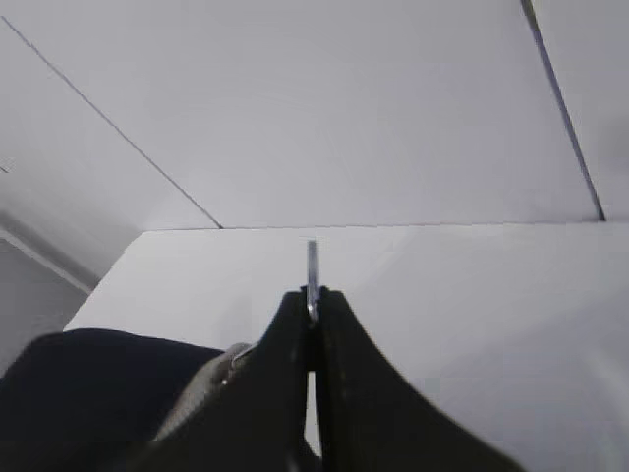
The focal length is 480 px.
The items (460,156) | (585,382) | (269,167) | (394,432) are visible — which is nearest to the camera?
(394,432)

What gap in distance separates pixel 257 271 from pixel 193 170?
12.4 centimetres

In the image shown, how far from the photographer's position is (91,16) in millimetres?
367

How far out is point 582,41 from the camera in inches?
8.98

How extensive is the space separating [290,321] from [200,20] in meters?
0.283

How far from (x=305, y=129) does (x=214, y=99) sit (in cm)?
7.9

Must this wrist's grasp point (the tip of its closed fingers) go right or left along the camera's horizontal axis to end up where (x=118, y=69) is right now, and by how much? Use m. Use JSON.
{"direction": "left", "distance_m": 0.165}

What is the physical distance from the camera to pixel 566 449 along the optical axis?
24.0 cm

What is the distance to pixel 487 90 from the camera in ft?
0.902

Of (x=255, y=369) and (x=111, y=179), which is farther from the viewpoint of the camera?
(x=111, y=179)

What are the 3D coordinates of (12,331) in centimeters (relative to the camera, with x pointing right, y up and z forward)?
(-65.4, -24.4, 104.5)

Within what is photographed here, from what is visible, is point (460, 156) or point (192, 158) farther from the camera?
point (192, 158)

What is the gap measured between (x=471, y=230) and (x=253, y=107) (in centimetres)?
19.4

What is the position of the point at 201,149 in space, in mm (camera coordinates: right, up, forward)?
(-109, 65, 457)

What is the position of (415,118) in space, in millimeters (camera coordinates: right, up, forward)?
(64, 65, 316)

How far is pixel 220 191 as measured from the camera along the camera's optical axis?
0.507m

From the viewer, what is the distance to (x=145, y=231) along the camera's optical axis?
0.695m

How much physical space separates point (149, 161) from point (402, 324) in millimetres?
321

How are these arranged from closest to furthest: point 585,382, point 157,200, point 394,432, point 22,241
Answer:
1. point 394,432
2. point 585,382
3. point 157,200
4. point 22,241

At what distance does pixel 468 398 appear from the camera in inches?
11.28

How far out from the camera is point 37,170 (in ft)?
2.175

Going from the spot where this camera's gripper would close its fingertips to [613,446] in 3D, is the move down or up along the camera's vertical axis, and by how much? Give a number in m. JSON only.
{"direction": "down", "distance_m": 0.083}

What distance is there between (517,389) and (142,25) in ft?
1.131

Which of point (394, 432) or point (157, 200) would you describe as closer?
point (394, 432)

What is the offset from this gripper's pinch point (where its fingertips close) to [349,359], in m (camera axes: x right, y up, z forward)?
(0.007, 0.001, -0.037)

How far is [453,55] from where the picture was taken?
0.266 meters

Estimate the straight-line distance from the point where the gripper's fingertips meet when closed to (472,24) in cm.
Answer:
19.3
